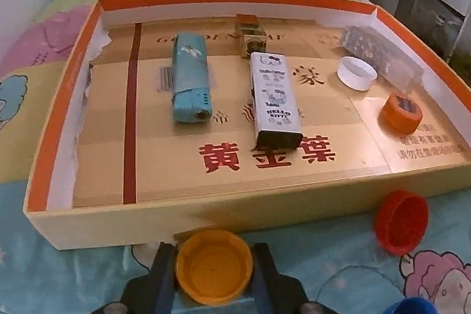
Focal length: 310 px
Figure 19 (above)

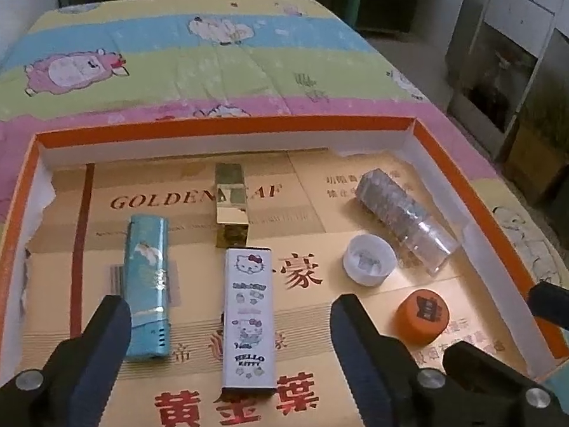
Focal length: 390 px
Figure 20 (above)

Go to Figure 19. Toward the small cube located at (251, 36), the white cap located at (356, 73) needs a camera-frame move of 78 mm to the left, 24 mm up and 2 mm forward.
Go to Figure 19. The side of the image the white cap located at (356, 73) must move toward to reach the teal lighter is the left.
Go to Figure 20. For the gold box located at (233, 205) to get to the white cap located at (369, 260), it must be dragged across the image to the right.
